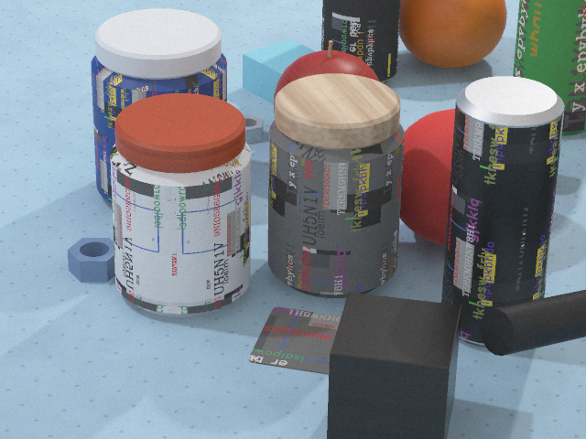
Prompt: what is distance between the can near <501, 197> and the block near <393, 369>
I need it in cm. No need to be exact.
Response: 11 centimetres

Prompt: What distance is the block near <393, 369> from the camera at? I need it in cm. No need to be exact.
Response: 75 centimetres

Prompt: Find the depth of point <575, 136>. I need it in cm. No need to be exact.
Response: 108 centimetres

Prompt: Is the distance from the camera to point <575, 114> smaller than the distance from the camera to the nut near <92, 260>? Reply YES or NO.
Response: NO

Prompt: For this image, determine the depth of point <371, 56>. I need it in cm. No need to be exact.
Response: 112 centimetres

